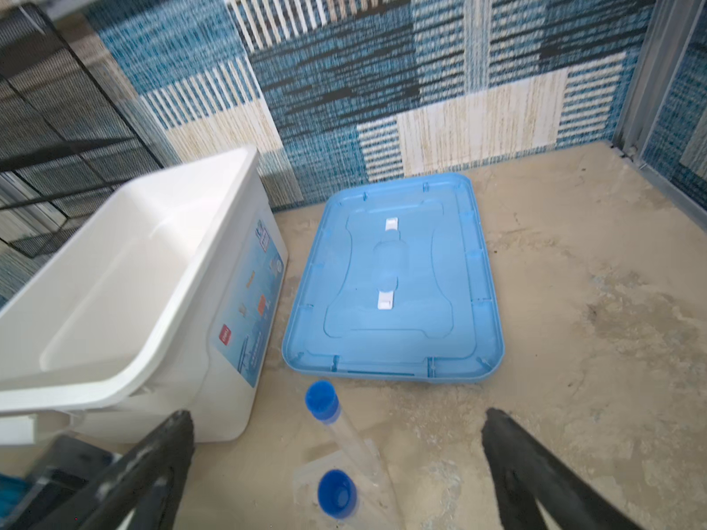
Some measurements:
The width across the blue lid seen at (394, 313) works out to 9.9 inches.
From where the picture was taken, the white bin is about 16.3 inches away.
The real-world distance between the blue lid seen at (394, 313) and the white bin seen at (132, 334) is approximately 14.1 inches.
